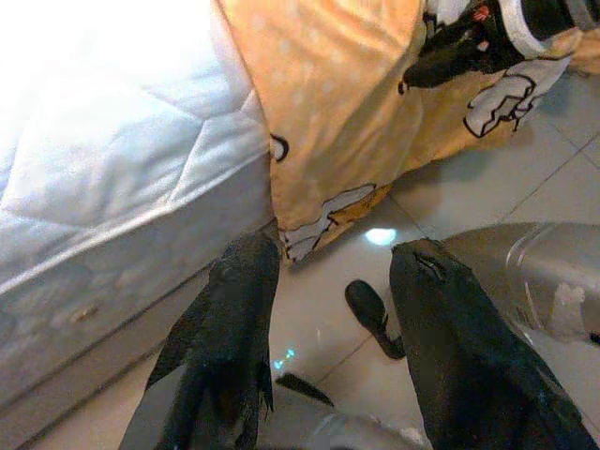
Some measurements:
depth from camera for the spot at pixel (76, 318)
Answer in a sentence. The camera is 388mm from the spot at pixel (76, 318).
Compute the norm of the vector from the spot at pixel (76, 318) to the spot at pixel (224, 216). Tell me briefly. Around 182mm, point to point.
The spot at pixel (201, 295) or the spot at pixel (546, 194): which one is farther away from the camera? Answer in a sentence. The farther one is the spot at pixel (546, 194).
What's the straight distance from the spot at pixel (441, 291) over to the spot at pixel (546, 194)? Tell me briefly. Estimated: 1095mm.
